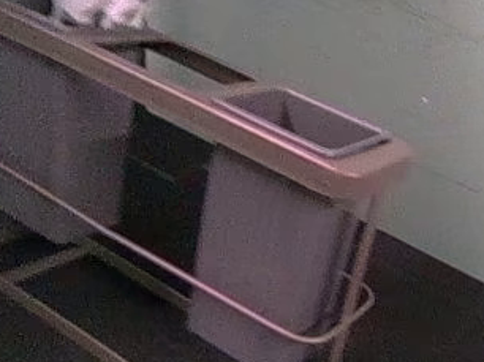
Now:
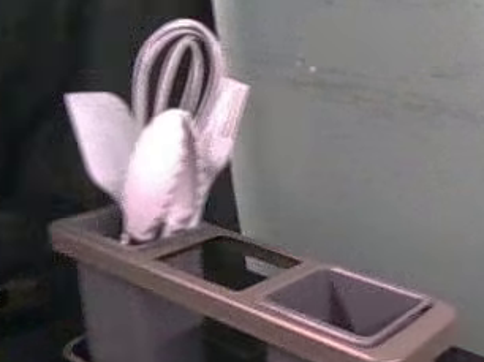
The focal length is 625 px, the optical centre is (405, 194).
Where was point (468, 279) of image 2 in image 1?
hidden
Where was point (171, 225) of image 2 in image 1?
[112, 16]
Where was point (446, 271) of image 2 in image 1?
hidden
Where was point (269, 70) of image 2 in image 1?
out of view
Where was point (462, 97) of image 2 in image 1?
out of view
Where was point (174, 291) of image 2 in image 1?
[115, 79]
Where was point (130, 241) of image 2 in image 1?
[63, 21]
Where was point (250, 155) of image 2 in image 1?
[168, 7]
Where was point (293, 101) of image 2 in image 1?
out of view
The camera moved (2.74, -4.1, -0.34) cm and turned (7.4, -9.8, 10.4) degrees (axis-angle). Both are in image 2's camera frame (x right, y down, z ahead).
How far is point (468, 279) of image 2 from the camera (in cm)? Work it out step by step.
Match in image 1: hidden, so can't triangulate
Depth by eye ~ 89.6 cm
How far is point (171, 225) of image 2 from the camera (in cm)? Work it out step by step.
Match in image 1: (112, 16)
Lens distortion: small
Without the rotation = (112, 16) rotated by (-7.4, 9.8, -10.4) degrees = (221, 150)
Parallax in y = 150 - 225 = -75 px
Pixels from centre = 150 - 194 = -44 px
Depth = (focal length * move down - pixels from centre * move ahead) / parallax = (625 * (-4.1) - (-44) * (-0.34)) / (-75) = (-2562.5 - 14.96) / (-75) = -2577.46 / (-75) = 34.4 cm
